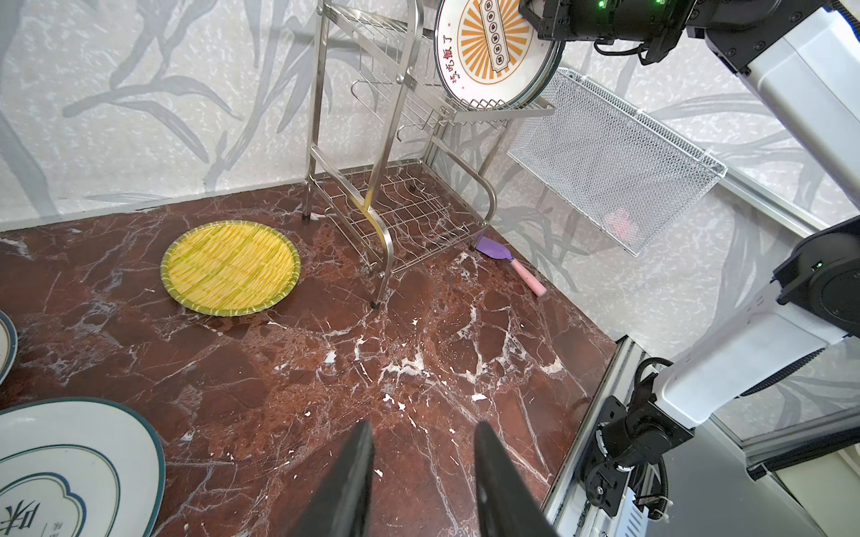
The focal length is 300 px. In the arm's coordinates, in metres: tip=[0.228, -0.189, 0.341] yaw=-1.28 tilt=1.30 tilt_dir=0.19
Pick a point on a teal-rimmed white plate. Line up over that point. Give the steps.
Teal-rimmed white plate: at (82, 455)
Going straight down, the gripper lands: below the picture
Error right in the picture ≈ -0.235 m
Error up in the picture ≈ 0.064 m
Picture right, in the arm's axes = (cos(yaw), sin(yaw)) = (cos(-1.28), sin(-1.28)) = (0.287, -0.958)
Picture up, in the arm's axes = (-sin(yaw), cos(yaw)) = (0.958, 0.287)
Move = error right · picture right + error up · picture up = -0.235 · (0.287, -0.958) + 0.064 · (0.958, 0.287) = (-0.006, 0.243) m
New position = tip + move = (0.228, -0.189) + (-0.006, 0.243) = (0.222, 0.054) m
Length of the move = √((-0.006)² + 0.243²) = 0.243 m
Already lined up (within 0.02 m)? 0.243 ≥ 0.02, so no
